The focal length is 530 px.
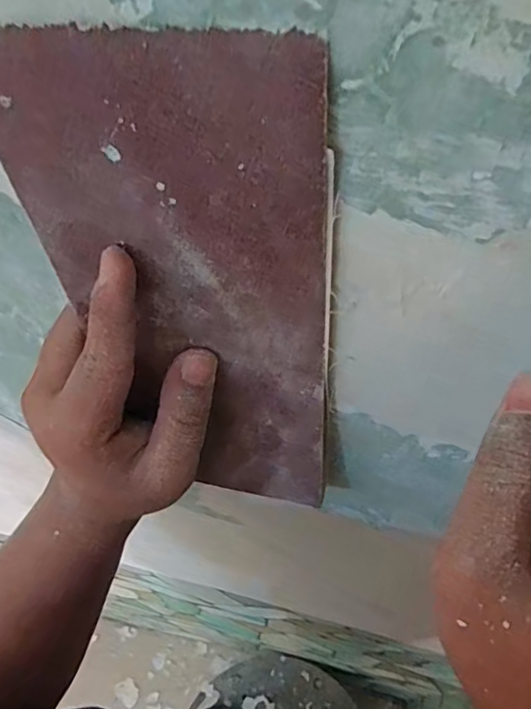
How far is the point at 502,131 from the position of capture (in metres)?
0.144

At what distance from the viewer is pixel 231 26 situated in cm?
14.2

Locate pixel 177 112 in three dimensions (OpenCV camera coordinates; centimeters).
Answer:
(-2.3, -6.4, 15.7)

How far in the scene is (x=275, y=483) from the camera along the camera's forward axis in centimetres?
30.4

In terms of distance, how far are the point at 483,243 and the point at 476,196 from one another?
0.017m

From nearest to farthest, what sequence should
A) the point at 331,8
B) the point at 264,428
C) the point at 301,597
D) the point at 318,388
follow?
the point at 331,8 < the point at 318,388 < the point at 264,428 < the point at 301,597

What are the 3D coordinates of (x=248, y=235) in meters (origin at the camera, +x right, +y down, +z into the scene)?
(-0.005, -0.037, 0.182)

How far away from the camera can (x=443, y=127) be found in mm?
148

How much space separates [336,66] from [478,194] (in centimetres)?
5.4

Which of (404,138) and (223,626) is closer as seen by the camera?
(404,138)

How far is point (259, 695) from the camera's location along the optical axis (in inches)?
49.84

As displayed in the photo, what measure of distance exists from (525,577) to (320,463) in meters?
0.155

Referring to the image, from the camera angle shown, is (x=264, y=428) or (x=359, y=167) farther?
(x=264, y=428)

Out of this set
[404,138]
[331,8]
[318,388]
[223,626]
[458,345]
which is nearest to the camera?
[331,8]

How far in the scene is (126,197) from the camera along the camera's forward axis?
0.180m

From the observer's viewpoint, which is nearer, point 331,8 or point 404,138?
point 331,8

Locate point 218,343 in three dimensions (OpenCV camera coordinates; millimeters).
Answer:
(-20, -3, 235)

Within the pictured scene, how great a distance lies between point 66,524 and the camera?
283mm

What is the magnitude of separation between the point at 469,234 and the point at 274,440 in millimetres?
149

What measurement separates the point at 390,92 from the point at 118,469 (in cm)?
17.6

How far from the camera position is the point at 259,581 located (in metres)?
0.991

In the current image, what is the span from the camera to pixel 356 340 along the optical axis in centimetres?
22.2
